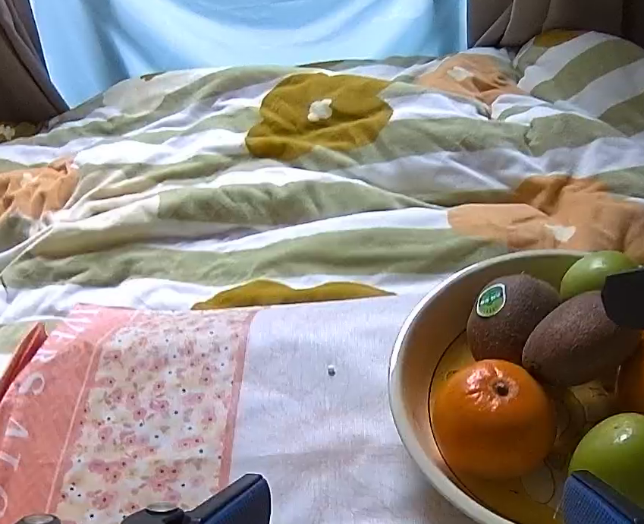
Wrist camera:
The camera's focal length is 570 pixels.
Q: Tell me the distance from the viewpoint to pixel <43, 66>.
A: 1359 mm.
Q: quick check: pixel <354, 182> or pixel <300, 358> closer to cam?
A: Pixel <300, 358>.
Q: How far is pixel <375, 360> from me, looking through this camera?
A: 328 mm.
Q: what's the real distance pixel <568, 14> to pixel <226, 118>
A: 735 mm.
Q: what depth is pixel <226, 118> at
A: 1023 mm.
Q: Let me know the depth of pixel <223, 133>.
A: 988 mm.
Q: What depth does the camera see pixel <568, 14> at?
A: 1049 mm.
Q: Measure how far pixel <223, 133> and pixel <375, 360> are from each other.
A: 751 mm.
